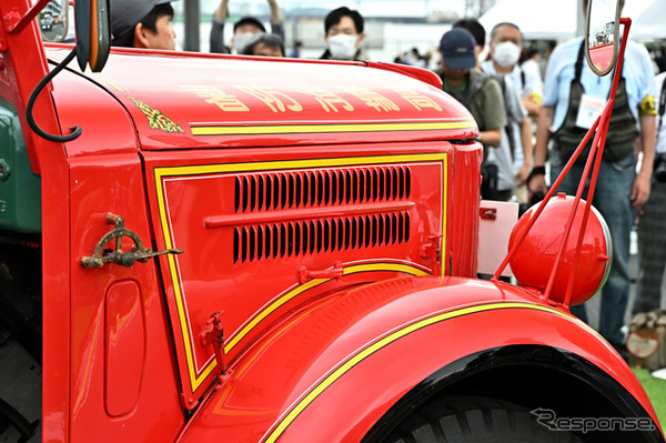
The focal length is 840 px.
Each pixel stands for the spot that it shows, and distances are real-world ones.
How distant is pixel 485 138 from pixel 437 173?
8.43 ft

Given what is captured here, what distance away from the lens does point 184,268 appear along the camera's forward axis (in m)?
2.12

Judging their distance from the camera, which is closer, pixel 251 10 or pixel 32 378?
pixel 32 378

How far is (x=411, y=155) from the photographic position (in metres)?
2.62

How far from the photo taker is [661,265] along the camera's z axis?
5594 mm

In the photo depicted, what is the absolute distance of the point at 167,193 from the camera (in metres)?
2.06

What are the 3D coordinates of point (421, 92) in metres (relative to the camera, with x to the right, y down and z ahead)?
(0.30, -0.44, 2.84)

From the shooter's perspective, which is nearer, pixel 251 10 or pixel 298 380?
pixel 298 380

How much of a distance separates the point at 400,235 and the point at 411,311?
1.63 feet

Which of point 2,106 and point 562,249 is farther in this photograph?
point 562,249

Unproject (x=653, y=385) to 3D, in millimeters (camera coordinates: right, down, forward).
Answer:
(1778, 912, 4637)

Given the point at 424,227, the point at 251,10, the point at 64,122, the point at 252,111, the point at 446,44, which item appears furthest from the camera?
the point at 251,10

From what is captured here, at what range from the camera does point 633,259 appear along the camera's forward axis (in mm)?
8258

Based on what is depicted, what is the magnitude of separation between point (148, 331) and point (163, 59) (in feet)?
3.12

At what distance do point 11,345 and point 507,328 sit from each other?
1441 millimetres

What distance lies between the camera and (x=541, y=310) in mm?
2318

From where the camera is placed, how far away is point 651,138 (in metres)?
5.04

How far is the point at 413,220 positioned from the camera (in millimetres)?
2666

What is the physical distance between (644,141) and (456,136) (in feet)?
8.95

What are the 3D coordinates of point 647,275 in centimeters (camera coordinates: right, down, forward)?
(211, 36, 559)

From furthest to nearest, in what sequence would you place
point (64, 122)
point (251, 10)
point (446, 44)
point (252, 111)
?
point (251, 10) > point (446, 44) > point (252, 111) > point (64, 122)

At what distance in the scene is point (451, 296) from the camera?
7.41 ft

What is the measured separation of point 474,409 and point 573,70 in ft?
10.5
